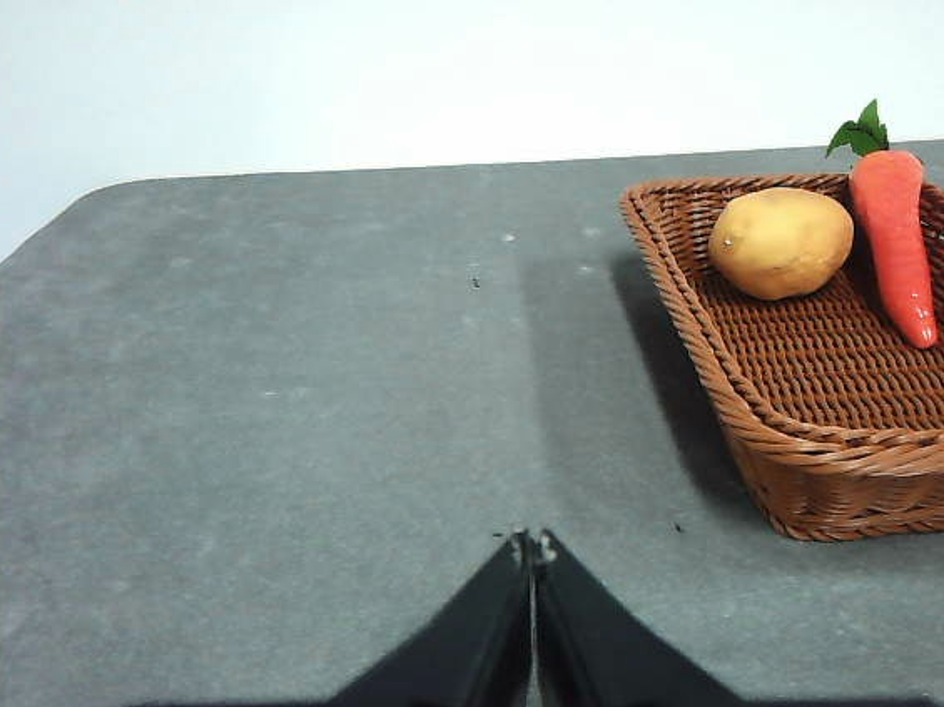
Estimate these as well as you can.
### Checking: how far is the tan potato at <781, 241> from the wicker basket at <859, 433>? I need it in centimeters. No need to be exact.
about 19 cm

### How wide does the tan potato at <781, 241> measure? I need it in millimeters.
about 75 mm

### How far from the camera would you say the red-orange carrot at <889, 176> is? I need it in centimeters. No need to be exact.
about 44 cm

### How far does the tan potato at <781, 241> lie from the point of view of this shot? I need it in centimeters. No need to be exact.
about 41 cm

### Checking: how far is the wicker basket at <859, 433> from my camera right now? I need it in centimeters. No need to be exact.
about 24 cm

